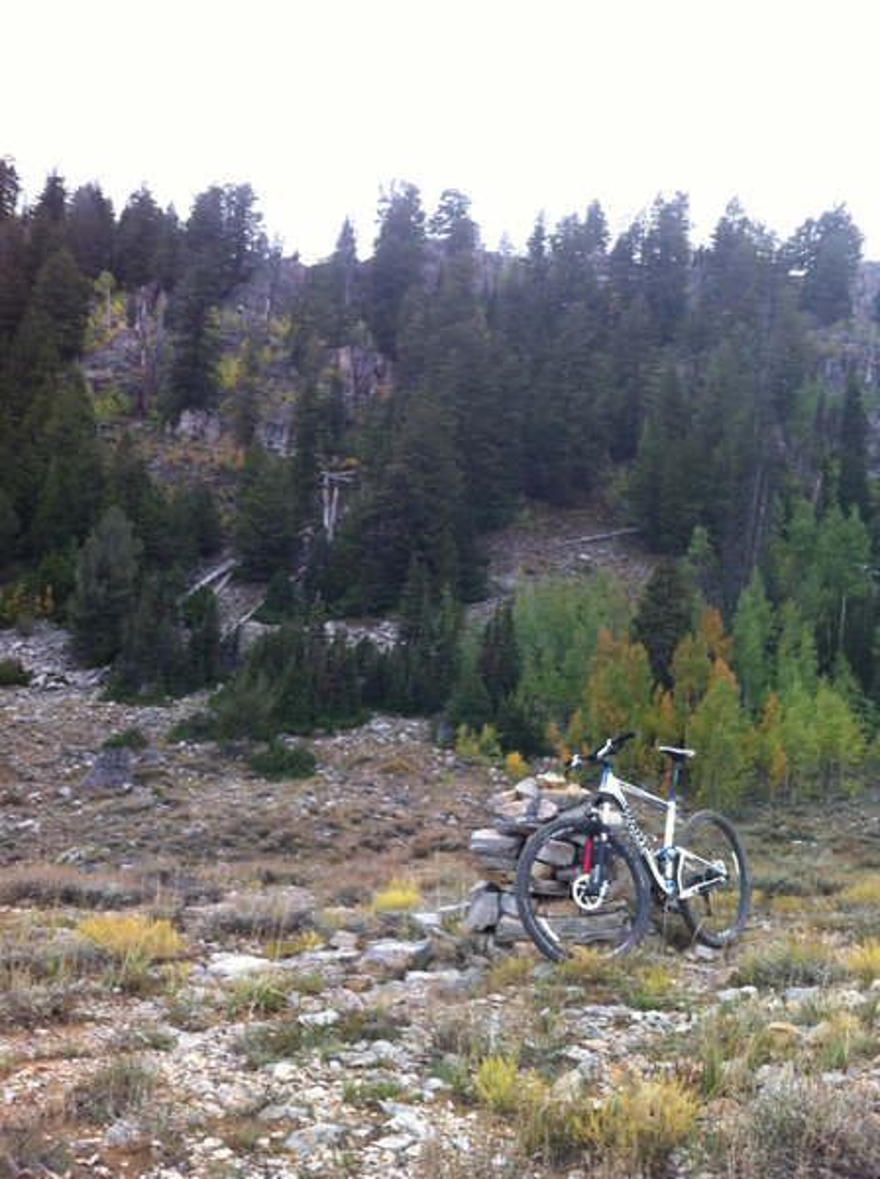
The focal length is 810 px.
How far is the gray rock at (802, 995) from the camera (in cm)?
580.9
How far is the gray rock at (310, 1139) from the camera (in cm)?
376.9
